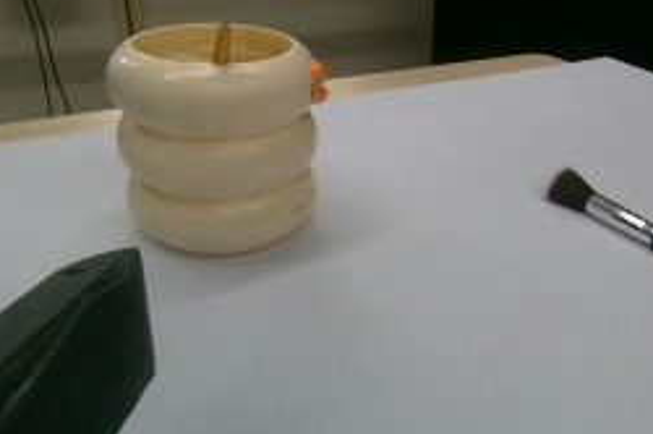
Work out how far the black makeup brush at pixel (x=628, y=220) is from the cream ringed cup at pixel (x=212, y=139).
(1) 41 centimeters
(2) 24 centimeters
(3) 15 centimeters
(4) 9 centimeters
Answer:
2
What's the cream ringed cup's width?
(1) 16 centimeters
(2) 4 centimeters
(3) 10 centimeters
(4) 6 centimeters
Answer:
3
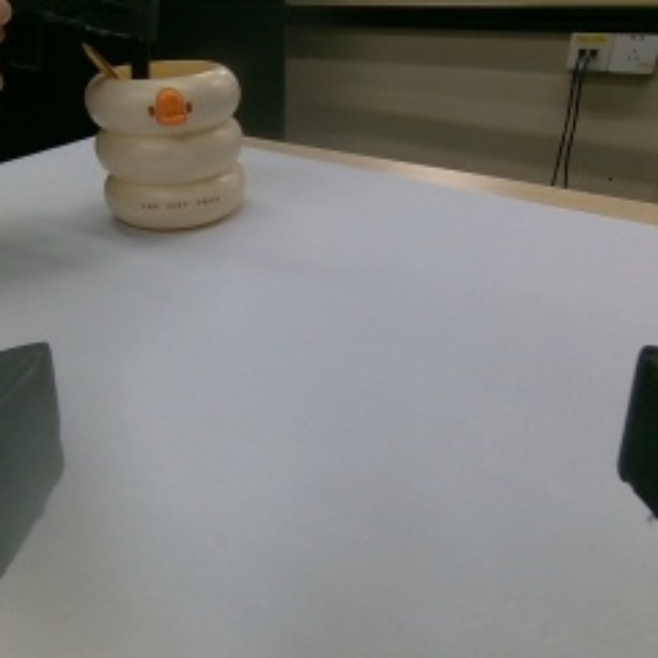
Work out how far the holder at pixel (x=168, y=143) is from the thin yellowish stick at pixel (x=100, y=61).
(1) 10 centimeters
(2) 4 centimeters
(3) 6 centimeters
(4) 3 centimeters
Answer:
3
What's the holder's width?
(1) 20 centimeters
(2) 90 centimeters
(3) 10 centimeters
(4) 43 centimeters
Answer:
3
